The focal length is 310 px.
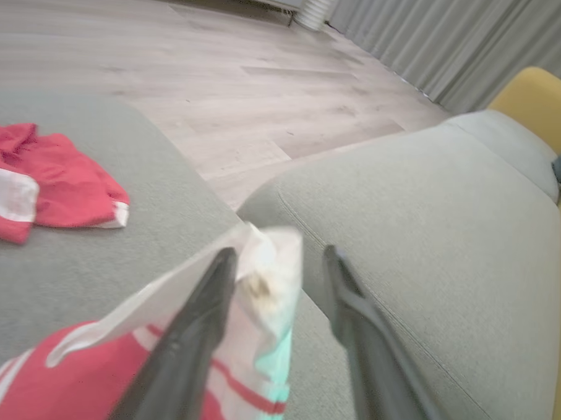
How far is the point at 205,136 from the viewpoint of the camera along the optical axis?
112.3cm

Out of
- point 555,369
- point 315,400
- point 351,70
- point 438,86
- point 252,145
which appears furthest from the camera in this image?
point 438,86

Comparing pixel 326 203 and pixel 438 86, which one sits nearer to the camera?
pixel 326 203

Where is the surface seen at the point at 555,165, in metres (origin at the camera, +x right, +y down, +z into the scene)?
(1.262, -0.204, 1.395)

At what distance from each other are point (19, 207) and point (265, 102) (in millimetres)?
1383

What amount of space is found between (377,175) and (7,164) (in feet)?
1.808

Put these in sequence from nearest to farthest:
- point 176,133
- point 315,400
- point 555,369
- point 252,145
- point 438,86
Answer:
point 315,400 → point 555,369 → point 176,133 → point 252,145 → point 438,86

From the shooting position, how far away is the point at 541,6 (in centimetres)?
251.2

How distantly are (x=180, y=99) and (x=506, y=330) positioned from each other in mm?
1239

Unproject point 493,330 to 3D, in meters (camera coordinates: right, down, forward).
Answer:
(0.307, 0.174, 0.427)

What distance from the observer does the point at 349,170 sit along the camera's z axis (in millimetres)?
587

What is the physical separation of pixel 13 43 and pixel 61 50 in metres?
0.150

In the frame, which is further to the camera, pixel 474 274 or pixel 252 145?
pixel 252 145

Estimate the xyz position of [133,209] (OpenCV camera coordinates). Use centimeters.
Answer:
(-14.7, 0.0, 30.3)

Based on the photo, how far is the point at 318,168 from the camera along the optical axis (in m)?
0.566

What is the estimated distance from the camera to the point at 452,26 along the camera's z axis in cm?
294.3

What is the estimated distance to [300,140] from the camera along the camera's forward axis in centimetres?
138.7

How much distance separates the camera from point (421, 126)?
2.348 metres

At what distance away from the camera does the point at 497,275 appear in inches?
20.86

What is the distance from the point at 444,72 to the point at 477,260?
3.190 meters

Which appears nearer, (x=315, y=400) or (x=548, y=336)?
(x=315, y=400)

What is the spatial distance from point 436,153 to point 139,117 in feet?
2.448

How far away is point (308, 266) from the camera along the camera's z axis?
17.11 inches
